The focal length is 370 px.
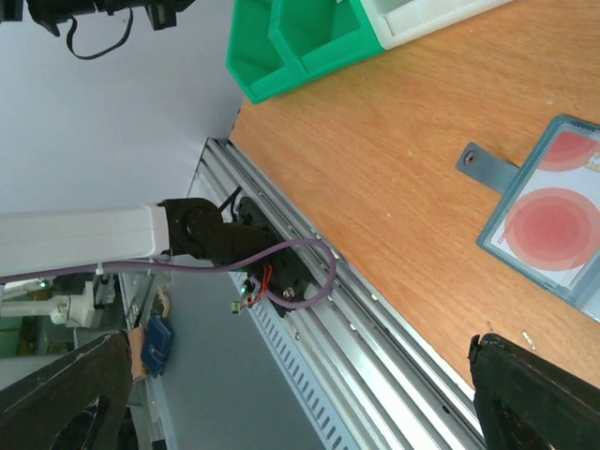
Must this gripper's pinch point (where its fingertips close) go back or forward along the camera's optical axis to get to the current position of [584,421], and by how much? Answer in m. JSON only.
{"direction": "back", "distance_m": 0.038}

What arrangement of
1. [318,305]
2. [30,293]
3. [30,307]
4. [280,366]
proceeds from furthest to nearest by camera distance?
[30,293] > [30,307] > [280,366] > [318,305]

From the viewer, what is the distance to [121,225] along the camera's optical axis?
1.224ft

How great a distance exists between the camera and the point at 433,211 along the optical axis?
12.40 inches

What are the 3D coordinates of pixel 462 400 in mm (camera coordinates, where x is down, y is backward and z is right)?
(137, -279, 127)

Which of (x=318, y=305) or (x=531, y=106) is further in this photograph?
(x=318, y=305)

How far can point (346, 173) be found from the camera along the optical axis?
0.41 metres

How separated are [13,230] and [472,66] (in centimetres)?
41.7

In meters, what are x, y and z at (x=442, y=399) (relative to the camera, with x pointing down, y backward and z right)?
(0.142, -0.292, 0.116)

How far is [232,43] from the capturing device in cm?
50.4

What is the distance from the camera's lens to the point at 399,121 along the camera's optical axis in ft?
1.17

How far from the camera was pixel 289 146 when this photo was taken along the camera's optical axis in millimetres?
500

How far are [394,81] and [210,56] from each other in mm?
392

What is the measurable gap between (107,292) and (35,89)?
86.6 cm

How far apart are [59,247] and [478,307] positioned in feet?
1.20

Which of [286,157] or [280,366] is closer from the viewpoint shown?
[280,366]

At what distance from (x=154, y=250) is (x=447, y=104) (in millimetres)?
319

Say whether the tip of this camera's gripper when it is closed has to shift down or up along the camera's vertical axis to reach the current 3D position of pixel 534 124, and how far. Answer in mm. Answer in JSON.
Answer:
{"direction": "up", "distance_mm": 104}

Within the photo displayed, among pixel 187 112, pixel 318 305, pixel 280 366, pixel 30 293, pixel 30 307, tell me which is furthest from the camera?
pixel 30 293

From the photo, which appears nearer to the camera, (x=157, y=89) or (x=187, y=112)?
(x=157, y=89)

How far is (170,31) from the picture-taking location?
58.3 cm

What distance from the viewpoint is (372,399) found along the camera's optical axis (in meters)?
0.34

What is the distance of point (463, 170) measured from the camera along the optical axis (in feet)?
0.85

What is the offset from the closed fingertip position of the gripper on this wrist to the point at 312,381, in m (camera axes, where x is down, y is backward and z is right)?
(0.139, -0.305, 0.016)

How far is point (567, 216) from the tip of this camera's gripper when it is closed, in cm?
21.9

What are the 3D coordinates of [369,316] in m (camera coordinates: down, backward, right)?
(0.092, -0.361, 0.071)

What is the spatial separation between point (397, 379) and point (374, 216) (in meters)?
0.15
